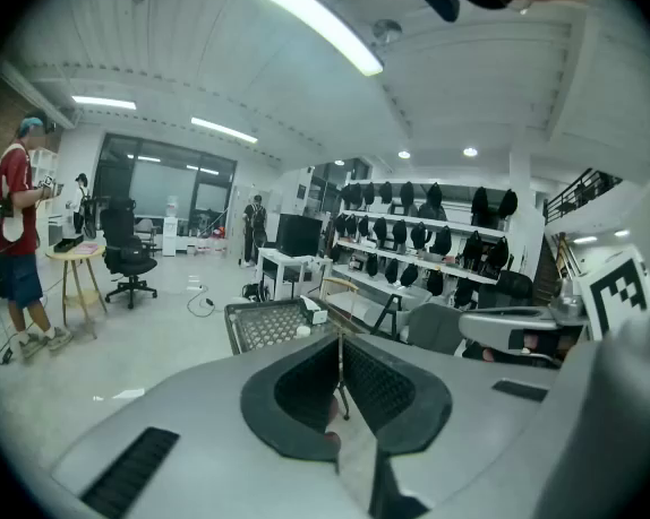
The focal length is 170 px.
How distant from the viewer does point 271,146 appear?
3474 mm

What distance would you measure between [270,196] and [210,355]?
403.5 centimetres

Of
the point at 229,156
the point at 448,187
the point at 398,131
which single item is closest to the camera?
the point at 448,187

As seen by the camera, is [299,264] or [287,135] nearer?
[299,264]

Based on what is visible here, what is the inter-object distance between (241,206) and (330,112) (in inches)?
119.09

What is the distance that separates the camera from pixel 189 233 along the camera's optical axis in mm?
3638

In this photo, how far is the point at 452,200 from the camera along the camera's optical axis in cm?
171.7

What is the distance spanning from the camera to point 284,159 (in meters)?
4.296

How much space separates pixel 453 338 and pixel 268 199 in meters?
4.707

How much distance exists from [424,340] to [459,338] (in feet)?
0.859

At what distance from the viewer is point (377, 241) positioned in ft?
6.591

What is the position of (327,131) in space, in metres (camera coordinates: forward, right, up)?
(2.549, 0.019, 2.233)

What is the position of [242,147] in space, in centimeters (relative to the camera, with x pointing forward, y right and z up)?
(371.9, -216.2, 285.9)

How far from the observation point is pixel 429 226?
5.121 feet

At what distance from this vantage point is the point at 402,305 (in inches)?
64.62

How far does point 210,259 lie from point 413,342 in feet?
13.499

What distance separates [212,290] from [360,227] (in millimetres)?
2269

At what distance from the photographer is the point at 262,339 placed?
710mm

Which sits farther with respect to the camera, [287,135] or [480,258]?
[287,135]

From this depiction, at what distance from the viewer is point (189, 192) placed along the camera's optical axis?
3.387m

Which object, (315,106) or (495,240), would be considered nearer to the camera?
(495,240)

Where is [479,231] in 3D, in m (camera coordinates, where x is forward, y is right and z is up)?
(1.147, 1.340, 0.237)

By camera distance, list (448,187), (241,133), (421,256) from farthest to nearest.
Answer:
(241,133), (421,256), (448,187)
